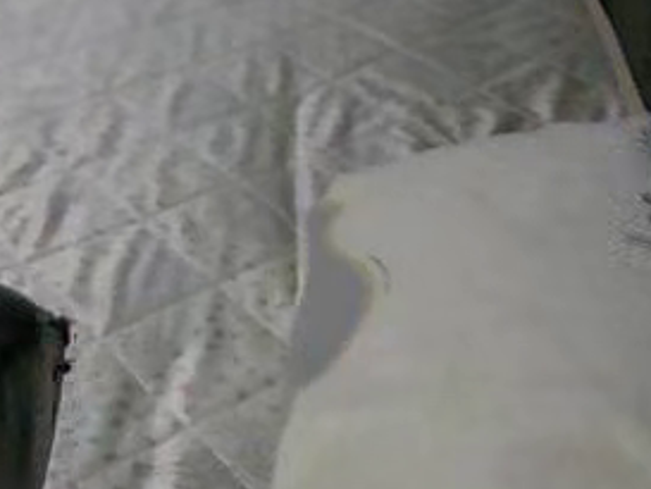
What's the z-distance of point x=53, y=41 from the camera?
about 98 cm
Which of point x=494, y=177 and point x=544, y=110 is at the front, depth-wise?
point x=494, y=177
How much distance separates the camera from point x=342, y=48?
about 99 cm
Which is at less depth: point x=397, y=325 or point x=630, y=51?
point x=397, y=325
